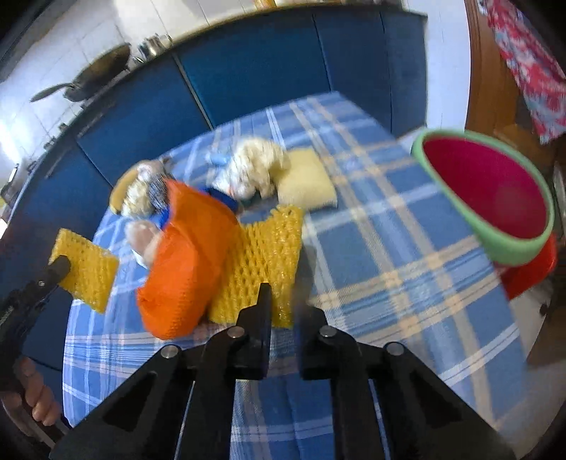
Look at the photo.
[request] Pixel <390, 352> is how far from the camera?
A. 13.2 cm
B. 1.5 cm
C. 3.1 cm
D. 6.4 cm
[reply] D
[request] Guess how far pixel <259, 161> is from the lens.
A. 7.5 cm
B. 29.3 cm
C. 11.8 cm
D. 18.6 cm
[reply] D
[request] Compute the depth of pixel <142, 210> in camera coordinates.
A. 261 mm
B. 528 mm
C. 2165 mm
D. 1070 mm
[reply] A
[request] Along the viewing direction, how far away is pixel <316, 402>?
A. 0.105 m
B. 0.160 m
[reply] A
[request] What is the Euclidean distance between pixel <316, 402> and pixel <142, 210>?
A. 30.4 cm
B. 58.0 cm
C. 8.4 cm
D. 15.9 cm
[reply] A
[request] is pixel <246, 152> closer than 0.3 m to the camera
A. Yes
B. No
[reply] A
